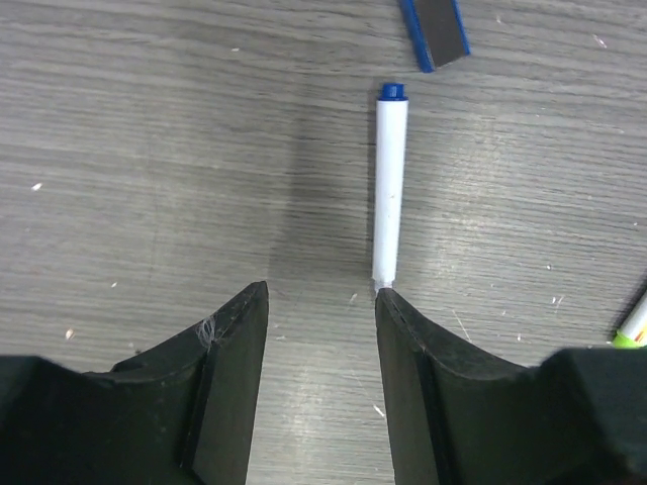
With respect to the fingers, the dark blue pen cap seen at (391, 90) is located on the right.
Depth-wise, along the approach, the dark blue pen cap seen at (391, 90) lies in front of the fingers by 38 millimeters.
